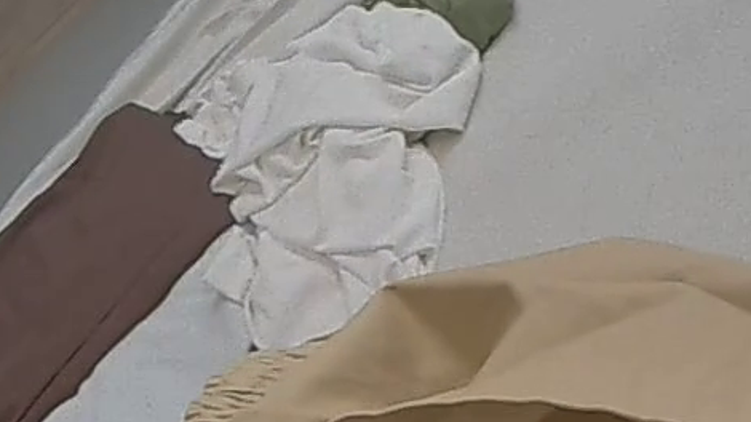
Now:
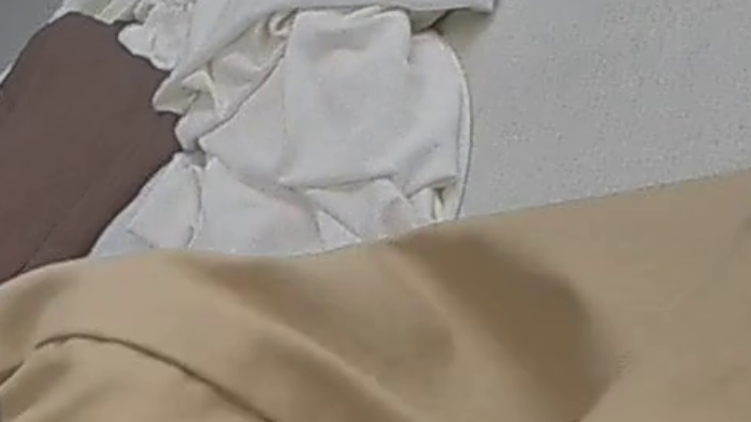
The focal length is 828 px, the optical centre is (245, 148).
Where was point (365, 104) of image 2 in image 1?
[374, 197]
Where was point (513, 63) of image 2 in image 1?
[474, 169]
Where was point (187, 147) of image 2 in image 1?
[241, 221]
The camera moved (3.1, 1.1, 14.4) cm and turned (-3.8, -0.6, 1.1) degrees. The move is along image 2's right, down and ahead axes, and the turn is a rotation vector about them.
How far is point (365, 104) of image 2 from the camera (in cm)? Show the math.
Match in image 1: (374, 197)
Lens distortion: small
Without the rotation = (374, 197) rotated by (3.8, 0.6, -1.1) degrees = (383, 139)
Disparity in y = 139 - 104 = 35 px
Pixels from centre = 139 - 148 = -9 px
Depth = (focal length × move down - pixels from centre × move ahead) / disparity = (828 × 1.1 - (-9) × 14.4) / 35 = (910.8 - (-129.6)) / 35 = 1040.4 / 35 = 29.7 cm
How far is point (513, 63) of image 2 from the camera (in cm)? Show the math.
Match in image 1: (474, 169)
Lens distortion: too large to triangulate
Depth ≈ 29.9 cm
